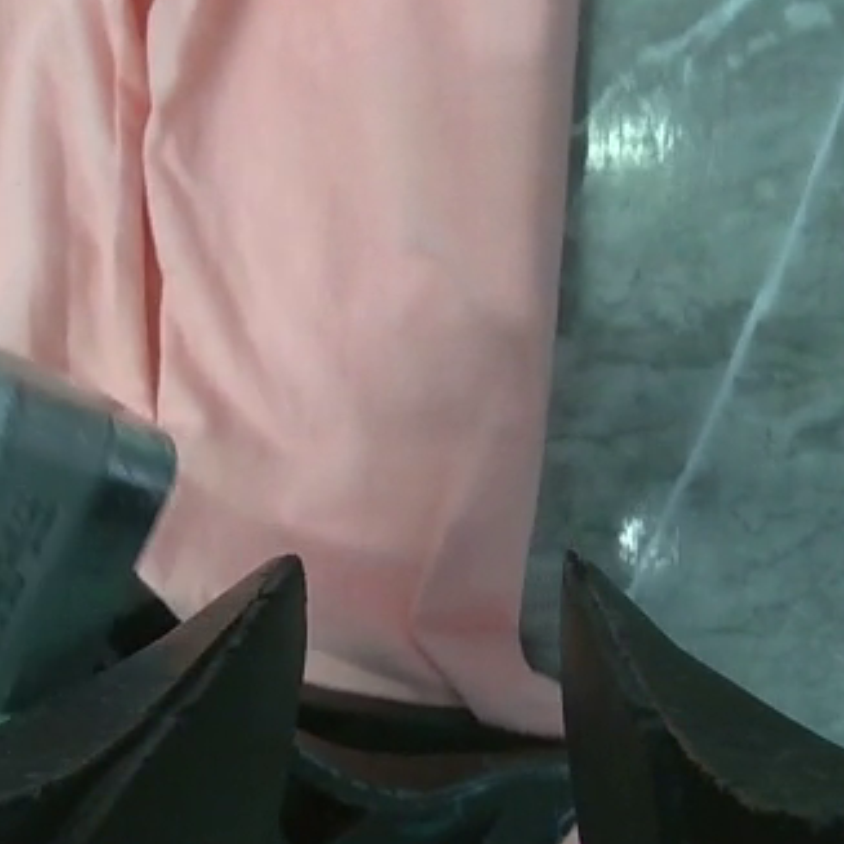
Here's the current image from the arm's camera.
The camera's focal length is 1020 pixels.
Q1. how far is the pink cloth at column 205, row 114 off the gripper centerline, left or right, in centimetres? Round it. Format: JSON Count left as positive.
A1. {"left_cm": 6}

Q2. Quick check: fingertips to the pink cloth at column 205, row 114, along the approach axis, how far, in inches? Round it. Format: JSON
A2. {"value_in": 6}

